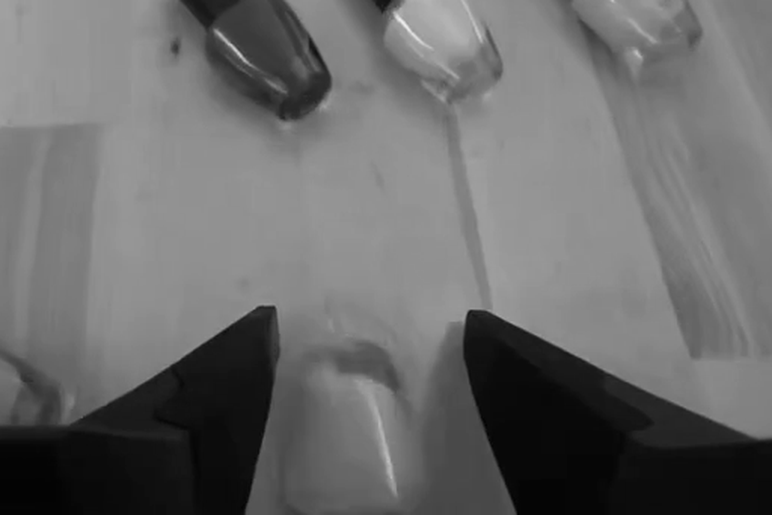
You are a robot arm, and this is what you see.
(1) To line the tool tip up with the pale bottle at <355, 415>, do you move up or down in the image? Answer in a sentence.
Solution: As shown by the wrist cam, the gripper reaches the pale bottle at <355, 415> in aim by moving down.
